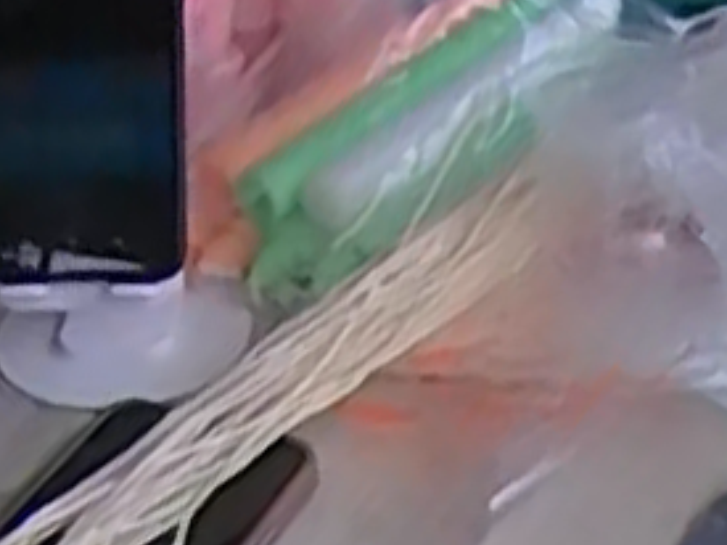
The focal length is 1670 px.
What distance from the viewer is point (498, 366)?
0.571 m

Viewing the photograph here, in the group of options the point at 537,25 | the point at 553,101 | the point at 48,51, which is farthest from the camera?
the point at 537,25

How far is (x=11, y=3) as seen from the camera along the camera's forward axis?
1.798ft

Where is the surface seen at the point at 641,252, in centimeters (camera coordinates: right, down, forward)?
(9.7, -0.7, 60.7)

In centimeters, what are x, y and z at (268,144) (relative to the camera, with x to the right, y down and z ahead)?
(-3.7, -4.9, 64.8)

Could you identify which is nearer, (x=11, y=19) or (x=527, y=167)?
(x=11, y=19)

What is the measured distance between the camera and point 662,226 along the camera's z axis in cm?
61.4

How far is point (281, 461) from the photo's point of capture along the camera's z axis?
0.529 m

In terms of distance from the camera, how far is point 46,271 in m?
0.538

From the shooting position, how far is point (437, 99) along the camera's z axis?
2.151 ft

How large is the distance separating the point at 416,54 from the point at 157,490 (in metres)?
0.237

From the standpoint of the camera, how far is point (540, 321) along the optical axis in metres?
0.584

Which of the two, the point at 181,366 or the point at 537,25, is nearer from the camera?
the point at 181,366

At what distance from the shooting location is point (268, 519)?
1.694 feet

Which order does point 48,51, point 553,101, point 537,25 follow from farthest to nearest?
point 537,25 > point 553,101 > point 48,51

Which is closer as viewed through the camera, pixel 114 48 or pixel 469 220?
pixel 114 48

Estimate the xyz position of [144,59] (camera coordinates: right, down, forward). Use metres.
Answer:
(-0.072, -0.070, 0.546)

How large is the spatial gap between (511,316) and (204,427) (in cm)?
12.3

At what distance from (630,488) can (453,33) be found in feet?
0.725

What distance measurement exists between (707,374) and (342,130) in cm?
17.9

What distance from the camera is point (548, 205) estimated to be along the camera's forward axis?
604 mm

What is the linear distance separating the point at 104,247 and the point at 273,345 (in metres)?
0.064

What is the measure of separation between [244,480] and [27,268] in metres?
0.104
